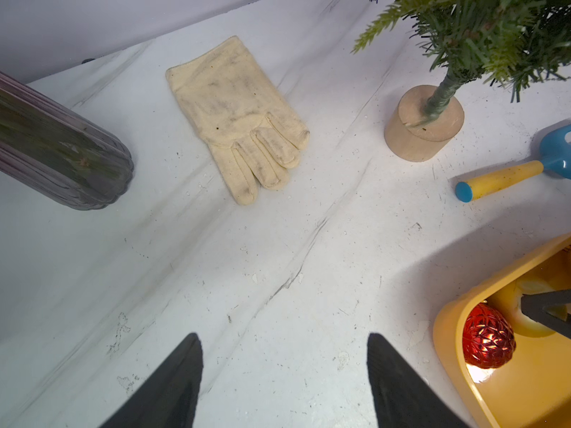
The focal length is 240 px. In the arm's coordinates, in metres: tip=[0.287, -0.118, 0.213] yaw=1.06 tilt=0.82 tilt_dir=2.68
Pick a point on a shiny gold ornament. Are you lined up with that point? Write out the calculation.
Shiny gold ornament: at (528, 323)
Spot straight below the gripper: (297, 318)
Error right in the image ≈ 0.230 m
Error up in the image ≈ -0.004 m
Image right, in the arm's axes = (cos(yaw), sin(yaw)) = (cos(1.06), sin(1.06)) = (0.489, 0.872)
Image up, in the arm's axes = (-sin(yaw), cos(yaw)) = (-0.872, 0.489)
Move = error right · image right + error up · image up = 0.230 · (0.489, 0.872) + (-0.004) · (-0.872, 0.489) = (0.116, 0.199) m
New position = tip + move = (0.287, -0.118) + (0.116, 0.199) = (0.403, 0.081) m
Length of the move = √(0.116² + 0.199²) = 0.230 m
Lined up (within 0.02 m)? 0.230 ≥ 0.02, so no
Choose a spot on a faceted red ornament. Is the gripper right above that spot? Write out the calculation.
Faceted red ornament: at (487, 337)
Spot straight below the gripper: (297, 318)
Error right in the image ≈ 0.183 m
Error up in the image ≈ -0.016 m
Image right, in the arm's axes = (cos(yaw), sin(yaw)) = (cos(1.06), sin(1.06)) = (0.489, 0.872)
Image up, in the arm's axes = (-sin(yaw), cos(yaw)) = (-0.872, 0.489)
Move = error right · image right + error up · image up = 0.183 · (0.489, 0.872) + (-0.016) · (-0.872, 0.489) = (0.103, 0.152) m
New position = tip + move = (0.287, -0.118) + (0.103, 0.152) = (0.390, 0.034) m
Length of the move = √(0.103² + 0.152²) = 0.184 m
Lined up (within 0.02 m)? 0.184 ≥ 0.02, so no
